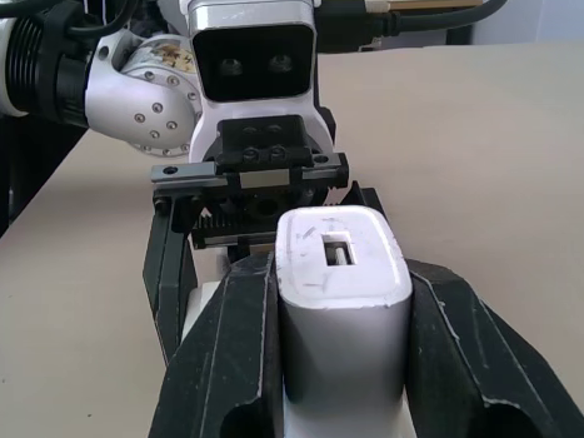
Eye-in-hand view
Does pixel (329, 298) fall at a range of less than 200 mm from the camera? yes
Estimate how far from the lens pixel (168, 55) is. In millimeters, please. 274 mm
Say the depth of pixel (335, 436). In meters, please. 0.09 m
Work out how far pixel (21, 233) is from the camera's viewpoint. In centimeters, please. 30 cm
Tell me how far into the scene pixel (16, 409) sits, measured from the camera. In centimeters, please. 18 cm
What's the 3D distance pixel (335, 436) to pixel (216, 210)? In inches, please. 4 in
